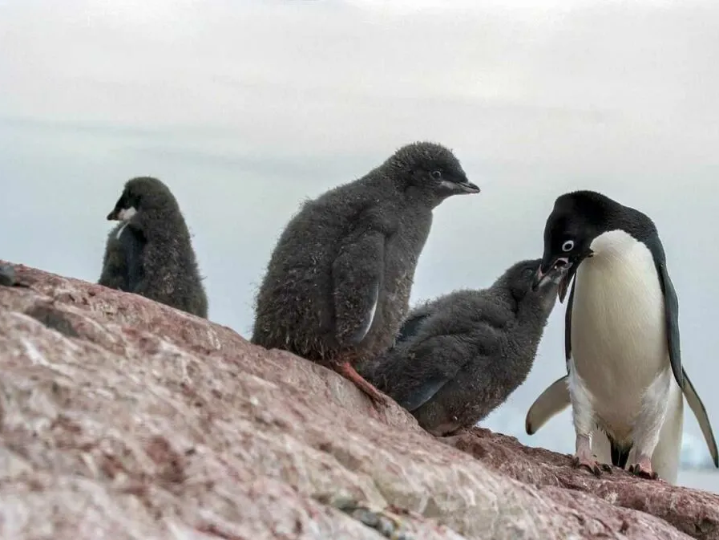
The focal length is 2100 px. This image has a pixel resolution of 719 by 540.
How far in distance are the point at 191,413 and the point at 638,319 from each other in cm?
657

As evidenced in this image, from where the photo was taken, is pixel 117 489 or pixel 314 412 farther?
pixel 314 412

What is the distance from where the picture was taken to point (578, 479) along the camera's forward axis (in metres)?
8.56

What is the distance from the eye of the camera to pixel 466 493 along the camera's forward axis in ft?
17.2

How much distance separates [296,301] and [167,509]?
4.17m

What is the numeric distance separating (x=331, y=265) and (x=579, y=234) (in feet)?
8.80

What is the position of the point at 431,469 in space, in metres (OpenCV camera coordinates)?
(0.18, 0.49, 5.20)

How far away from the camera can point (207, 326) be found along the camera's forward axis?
6.91 metres

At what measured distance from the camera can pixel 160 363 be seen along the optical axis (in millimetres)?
4985

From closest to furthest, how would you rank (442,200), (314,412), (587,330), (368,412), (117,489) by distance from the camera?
(117,489) → (314,412) → (368,412) → (442,200) → (587,330)

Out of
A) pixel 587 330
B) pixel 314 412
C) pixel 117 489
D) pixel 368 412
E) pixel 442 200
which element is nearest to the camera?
pixel 117 489

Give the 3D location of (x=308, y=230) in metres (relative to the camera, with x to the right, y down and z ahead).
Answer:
(-0.20, -0.15, 8.23)

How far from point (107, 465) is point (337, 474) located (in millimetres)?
877

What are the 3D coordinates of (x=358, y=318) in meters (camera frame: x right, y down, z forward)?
(0.00, 0.18, 7.86)

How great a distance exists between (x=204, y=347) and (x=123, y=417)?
160cm

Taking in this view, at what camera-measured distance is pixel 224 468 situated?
13.9 ft

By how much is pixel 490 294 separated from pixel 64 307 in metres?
5.36

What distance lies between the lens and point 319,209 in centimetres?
836

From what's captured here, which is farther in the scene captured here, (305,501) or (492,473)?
(492,473)

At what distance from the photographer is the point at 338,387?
24.8ft

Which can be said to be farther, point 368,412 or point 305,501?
point 368,412

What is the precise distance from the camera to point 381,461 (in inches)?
198

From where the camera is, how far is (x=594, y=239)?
10.7 m
